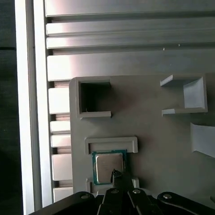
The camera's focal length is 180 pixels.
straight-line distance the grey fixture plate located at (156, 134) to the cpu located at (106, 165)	3 inches.
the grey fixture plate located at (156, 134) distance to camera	8 inches.
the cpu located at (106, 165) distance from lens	8 inches.
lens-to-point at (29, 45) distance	9 inches.
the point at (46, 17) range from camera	9 inches.
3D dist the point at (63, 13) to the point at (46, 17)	1 inch.
